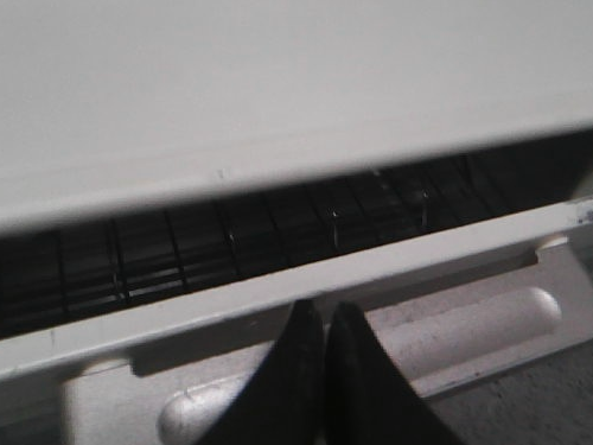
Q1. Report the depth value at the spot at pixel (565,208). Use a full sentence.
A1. Relative to the camera, the spot at pixel (565,208) sits at a depth of 204 mm.

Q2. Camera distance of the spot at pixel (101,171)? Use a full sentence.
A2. Along the camera's viewing axis, the spot at pixel (101,171) is 134 mm out.

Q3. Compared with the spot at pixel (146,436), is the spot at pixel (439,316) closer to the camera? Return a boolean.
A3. false

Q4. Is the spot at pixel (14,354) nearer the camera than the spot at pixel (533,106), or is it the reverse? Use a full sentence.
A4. In the comparison between the spot at pixel (14,354) and the spot at pixel (533,106), the closer to the camera is the spot at pixel (14,354).

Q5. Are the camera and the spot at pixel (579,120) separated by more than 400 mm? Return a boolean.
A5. false

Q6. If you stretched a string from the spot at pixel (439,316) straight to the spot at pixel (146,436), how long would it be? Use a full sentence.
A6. The direct distance between the spot at pixel (439,316) and the spot at pixel (146,436) works out to 83 mm.

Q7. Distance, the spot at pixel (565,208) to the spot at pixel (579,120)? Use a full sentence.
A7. The vector from the spot at pixel (565,208) to the spot at pixel (579,120) has a length of 37 mm.

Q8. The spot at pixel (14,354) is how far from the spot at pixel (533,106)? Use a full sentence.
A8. From the spot at pixel (533,106) to the spot at pixel (14,354) it is 160 mm.

